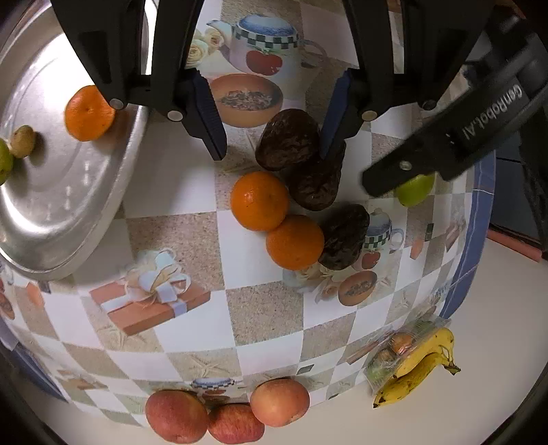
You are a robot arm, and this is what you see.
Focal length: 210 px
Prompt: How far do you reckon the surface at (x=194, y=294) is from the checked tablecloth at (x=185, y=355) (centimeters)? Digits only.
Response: 7.2

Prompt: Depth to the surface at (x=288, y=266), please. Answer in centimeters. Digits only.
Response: 13.3

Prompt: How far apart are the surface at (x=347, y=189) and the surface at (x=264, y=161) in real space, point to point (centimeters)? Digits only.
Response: 8.1

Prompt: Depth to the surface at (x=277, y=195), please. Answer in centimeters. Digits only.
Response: 11.9

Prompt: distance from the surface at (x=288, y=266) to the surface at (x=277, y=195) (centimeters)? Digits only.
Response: 4.7

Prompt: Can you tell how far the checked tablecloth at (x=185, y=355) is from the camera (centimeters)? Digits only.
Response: 14.4

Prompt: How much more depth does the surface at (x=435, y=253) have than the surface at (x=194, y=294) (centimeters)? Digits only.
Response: 10.6

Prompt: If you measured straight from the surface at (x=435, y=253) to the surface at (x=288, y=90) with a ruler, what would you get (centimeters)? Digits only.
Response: 30.1

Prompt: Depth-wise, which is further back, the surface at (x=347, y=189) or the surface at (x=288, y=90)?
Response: surface at (x=347, y=189)

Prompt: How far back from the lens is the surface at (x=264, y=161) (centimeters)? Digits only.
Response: 12.2

